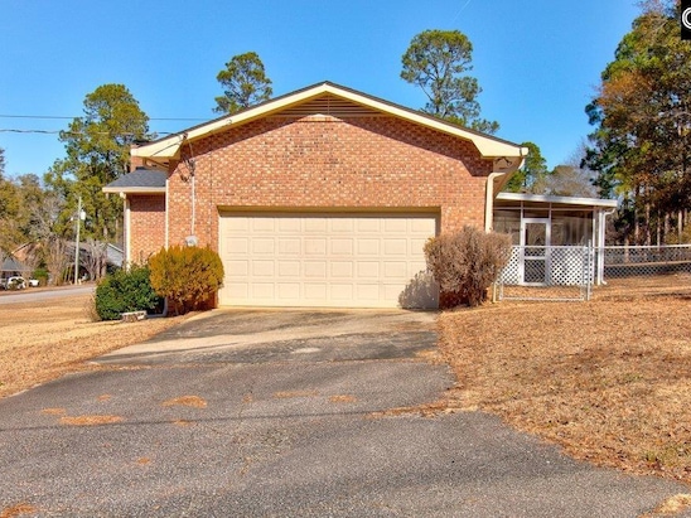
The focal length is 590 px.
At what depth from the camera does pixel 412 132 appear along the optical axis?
491 inches

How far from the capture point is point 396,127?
12.5m

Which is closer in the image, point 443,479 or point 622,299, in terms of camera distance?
point 443,479

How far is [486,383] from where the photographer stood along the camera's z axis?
5982mm

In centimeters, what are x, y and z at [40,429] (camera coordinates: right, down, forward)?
(-259, 145, 501)

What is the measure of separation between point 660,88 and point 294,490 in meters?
21.9

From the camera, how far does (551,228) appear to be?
1862cm

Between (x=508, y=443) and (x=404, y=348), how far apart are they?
3977mm

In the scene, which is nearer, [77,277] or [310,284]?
[310,284]

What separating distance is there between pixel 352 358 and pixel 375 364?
0.54 meters

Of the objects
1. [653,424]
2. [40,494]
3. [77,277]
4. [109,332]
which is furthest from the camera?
[77,277]

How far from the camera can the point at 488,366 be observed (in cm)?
673

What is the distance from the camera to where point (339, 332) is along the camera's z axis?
9752 millimetres

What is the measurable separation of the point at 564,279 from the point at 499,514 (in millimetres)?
14023

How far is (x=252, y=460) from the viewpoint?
162 inches

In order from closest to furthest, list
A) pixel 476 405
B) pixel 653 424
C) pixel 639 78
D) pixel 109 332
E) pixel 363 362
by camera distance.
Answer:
1. pixel 653 424
2. pixel 476 405
3. pixel 363 362
4. pixel 109 332
5. pixel 639 78

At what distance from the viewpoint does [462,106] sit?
3853cm

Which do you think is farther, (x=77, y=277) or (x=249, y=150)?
(x=77, y=277)

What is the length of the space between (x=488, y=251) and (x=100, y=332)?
7.54 metres

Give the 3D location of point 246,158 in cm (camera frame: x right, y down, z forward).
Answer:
(-216, -220, 1279)

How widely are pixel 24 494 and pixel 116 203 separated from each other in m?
50.4

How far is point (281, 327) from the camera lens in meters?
10.5

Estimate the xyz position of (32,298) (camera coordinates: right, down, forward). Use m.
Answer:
(-16.53, 2.06, 31.12)
